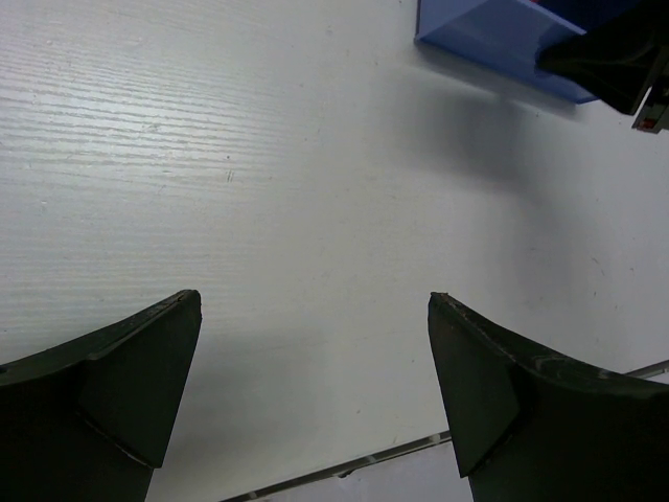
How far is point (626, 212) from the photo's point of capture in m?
0.48

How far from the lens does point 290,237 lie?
26.8 centimetres

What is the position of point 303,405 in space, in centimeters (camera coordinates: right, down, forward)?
(-1.6, 10.3, 28.0)

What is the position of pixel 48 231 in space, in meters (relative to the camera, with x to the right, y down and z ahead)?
(-0.139, -0.012, 0.203)

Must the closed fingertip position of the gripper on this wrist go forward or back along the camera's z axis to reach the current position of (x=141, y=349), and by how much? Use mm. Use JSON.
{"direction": "back", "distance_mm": 46}

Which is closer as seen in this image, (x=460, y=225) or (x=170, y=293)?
(x=170, y=293)

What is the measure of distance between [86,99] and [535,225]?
0.38 m

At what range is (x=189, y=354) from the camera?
13.9 cm

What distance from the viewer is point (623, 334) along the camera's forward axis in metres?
0.49

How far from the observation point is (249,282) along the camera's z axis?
256 millimetres

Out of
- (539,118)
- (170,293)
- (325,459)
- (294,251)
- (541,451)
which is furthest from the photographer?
(539,118)

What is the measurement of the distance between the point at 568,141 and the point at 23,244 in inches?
18.29

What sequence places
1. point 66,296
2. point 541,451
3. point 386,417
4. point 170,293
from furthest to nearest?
point 386,417, point 170,293, point 66,296, point 541,451

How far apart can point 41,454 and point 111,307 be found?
164 millimetres

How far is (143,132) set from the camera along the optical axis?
0.22m

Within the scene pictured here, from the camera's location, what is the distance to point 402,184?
312 mm

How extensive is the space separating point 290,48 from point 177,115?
87mm

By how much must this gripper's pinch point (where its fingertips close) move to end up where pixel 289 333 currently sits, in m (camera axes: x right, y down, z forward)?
(-0.019, 0.035, 0.122)

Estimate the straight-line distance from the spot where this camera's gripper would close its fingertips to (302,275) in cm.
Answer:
12.5

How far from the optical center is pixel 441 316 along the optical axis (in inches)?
5.15

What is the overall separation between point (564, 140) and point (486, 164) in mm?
123

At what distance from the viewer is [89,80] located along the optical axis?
20.8 centimetres

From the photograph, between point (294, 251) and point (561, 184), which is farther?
point (561, 184)

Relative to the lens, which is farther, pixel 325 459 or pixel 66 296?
pixel 325 459

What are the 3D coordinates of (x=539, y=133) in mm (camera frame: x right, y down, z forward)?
(206, -117, 393)

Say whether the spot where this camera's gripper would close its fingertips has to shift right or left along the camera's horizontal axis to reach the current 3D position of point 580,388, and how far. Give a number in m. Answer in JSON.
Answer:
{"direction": "right", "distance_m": 0.044}

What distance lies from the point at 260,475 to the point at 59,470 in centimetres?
22.0
